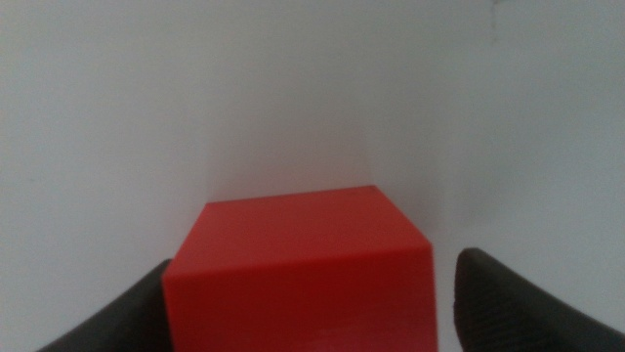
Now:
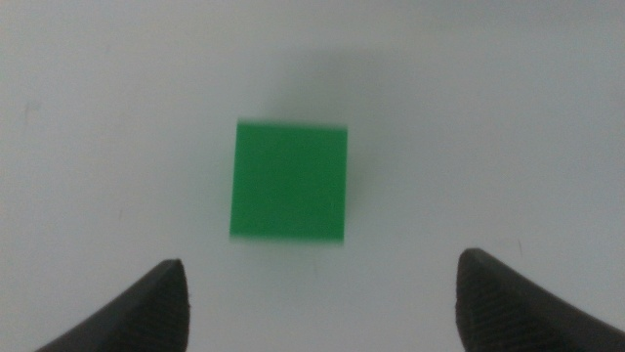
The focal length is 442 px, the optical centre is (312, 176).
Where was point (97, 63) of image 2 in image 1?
out of view
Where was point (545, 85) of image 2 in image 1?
out of view
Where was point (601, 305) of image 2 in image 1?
out of view
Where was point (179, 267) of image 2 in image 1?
on the gripper
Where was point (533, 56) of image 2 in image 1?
out of view
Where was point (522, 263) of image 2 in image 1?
out of view
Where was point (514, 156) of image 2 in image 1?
out of view
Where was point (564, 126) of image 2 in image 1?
out of view
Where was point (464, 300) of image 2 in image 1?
on the gripper
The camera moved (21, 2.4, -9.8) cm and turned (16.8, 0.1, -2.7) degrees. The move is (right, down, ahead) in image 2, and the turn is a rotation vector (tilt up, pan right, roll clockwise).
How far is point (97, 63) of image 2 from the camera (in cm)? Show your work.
Match in image 1: out of view, so can't triangulate
Depth ≈ 24.3 cm
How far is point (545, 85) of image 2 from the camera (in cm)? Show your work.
Match in image 1: out of view, so can't triangulate
Depth ≈ 26.1 cm
